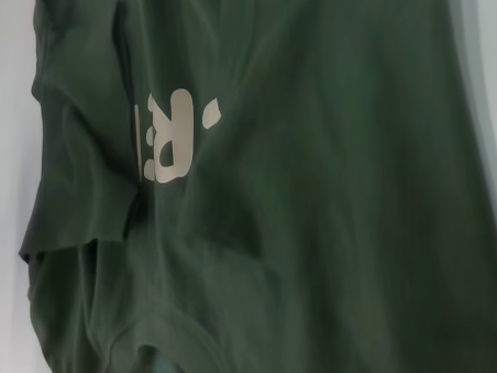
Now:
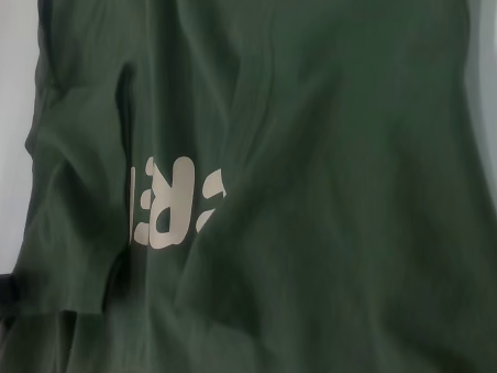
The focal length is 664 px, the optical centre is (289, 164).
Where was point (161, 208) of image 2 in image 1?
[163, 142]
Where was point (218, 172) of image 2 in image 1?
[214, 101]
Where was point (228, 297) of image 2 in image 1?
[231, 222]
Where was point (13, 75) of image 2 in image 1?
[16, 24]
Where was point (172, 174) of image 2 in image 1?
[170, 107]
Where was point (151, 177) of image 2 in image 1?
[151, 113]
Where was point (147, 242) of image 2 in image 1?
[154, 177]
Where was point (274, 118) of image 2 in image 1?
[261, 38]
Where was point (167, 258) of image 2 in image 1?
[173, 190]
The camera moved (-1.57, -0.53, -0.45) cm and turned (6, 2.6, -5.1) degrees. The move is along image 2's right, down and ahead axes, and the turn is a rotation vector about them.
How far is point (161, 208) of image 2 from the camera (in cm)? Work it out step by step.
Same point in image 1: (163, 142)
Lens distortion: small
Corrected for the turn = (163, 142) rotated by (-6, -2.6, 5.1) degrees = (131, 199)
Disparity in x = 131 - 161 = -30 px
Pixels from centre = 131 - 289 = -158 px
Depth = (focal length * move right - pixels from centre * move ahead) / disparity = (664 * (-1.57) - (-158) * (-0.45)) / (-30) = (-1042.48 - 71.1) / (-30) = -1113.58 / (-30) = 37.1 cm
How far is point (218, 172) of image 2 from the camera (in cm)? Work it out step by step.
Same point in image 1: (214, 101)
Lens distortion: small
Corrected for the turn = (214, 101) rotated by (-6, -2.6, 5.1) degrees = (187, 163)
Disparity in x = 187 - 218 = -31 px
Pixels from centre = 187 - 289 = -102 px
Depth = (focal length * move right - pixels from centre * move ahead) / disparity = (664 * (-1.57) - (-102) * (-0.45)) / (-31) = (-1042.48 - 45.9) / (-31) = -1088.38 / (-31) = 35.1 cm
